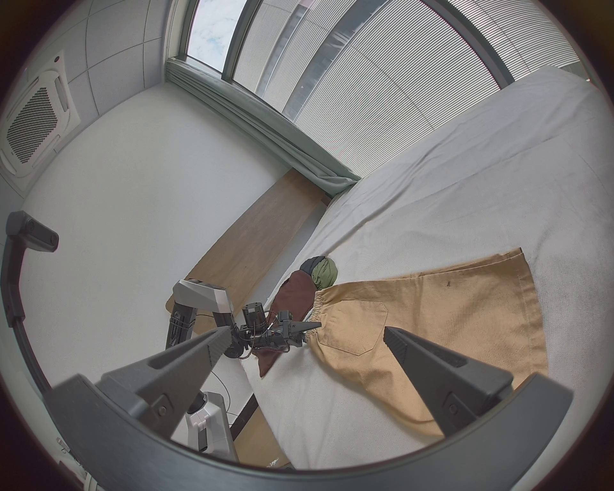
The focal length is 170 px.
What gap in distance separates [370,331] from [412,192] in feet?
1.61

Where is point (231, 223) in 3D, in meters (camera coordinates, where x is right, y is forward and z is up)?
(-0.530, 1.100, 0.157)

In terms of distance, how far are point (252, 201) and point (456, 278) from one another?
49.88 inches

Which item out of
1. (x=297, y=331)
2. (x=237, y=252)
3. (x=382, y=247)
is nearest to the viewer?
(x=297, y=331)

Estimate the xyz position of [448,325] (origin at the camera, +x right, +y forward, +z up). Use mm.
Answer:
(212, 184, -118)

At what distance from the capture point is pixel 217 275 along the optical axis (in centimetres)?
94.3

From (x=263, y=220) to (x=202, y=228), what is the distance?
42.6 cm

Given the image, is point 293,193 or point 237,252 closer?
point 237,252

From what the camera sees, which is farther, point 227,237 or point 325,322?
point 227,237

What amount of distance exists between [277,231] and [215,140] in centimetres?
99.6

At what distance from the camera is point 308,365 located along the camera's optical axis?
1.226 ft

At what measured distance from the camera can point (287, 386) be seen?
1.194 feet

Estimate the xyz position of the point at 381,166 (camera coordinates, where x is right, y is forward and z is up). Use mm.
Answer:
(520, 1030, 557)

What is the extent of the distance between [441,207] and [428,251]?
0.473 feet

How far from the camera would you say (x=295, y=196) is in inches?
53.36

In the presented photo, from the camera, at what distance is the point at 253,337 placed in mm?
388

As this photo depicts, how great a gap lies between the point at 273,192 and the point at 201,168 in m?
0.61

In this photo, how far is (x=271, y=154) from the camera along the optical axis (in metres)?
1.37

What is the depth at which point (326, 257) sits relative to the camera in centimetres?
70.0

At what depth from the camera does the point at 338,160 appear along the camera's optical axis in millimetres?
1208

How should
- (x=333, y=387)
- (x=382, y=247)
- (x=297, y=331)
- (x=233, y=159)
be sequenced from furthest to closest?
(x=233, y=159)
(x=382, y=247)
(x=297, y=331)
(x=333, y=387)

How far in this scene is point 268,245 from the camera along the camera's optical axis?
1141mm

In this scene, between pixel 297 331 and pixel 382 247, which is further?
pixel 382 247
